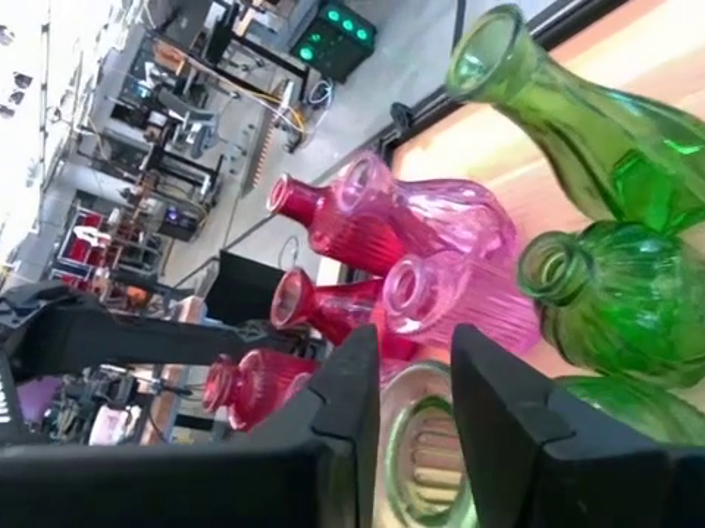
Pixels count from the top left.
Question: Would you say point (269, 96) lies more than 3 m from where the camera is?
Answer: Yes.

